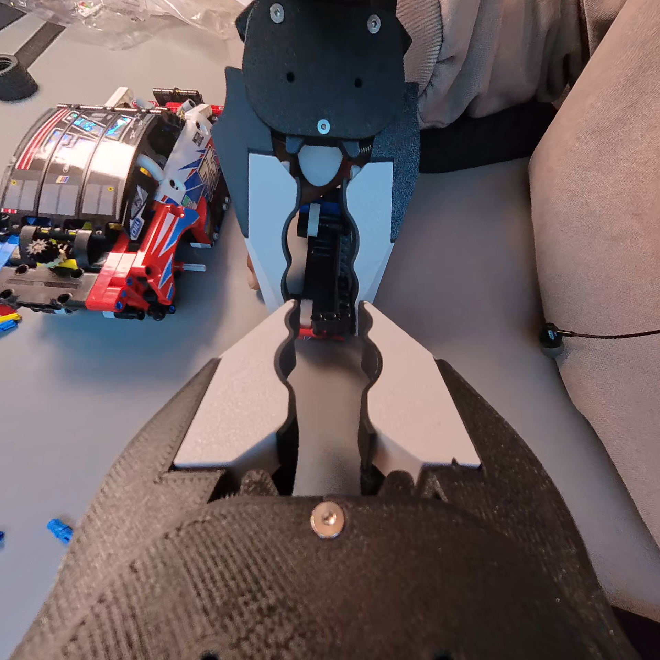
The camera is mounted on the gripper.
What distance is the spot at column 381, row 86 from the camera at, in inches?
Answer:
5.0
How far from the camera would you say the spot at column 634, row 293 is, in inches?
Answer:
5.8
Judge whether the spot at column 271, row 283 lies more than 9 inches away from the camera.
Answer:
nope
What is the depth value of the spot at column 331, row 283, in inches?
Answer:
7.9
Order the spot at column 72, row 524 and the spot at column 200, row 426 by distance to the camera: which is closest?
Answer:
spot at column 200, row 426
